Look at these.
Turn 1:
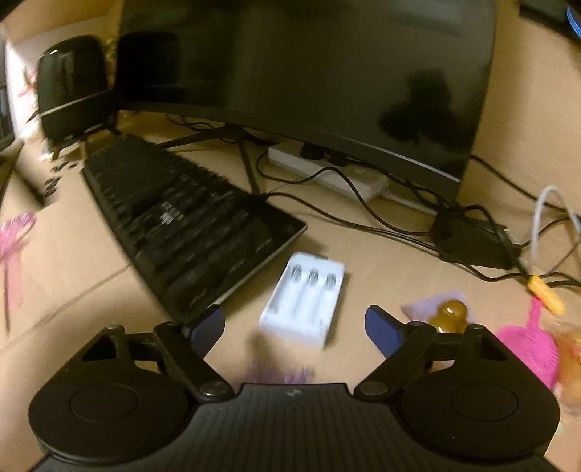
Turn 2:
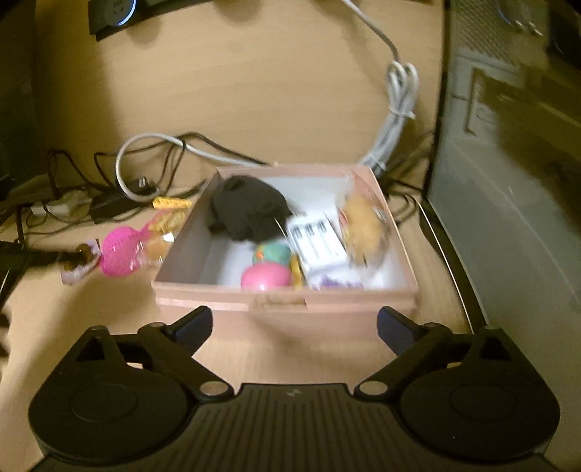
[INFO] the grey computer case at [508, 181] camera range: 6.9 inches
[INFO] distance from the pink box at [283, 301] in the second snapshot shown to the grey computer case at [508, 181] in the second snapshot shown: 8.3 inches
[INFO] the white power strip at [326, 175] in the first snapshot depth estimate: 14.0 inches
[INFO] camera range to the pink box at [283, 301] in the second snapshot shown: 7.3 inches
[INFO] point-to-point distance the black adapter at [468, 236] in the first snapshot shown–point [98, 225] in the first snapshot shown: 17.4 inches
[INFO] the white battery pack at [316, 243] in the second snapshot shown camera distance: 11.4 inches
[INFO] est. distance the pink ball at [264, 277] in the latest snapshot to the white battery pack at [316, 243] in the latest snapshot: 3.3 inches
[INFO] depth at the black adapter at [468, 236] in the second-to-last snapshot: 10.2 inches
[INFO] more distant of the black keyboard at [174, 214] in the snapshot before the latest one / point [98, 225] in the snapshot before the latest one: point [98, 225] in the snapshot before the latest one
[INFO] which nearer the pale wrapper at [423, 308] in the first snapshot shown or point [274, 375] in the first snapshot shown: point [274, 375] in the first snapshot shown
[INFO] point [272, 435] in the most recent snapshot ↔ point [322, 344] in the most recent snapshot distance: 7.2 inches
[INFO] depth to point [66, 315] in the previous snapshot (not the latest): 7.0 inches
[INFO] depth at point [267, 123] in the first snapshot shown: 10.4 inches
